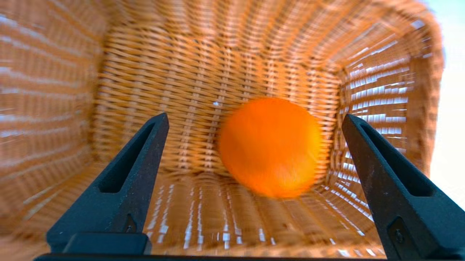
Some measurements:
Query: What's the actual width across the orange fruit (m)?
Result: About 0.066 meters
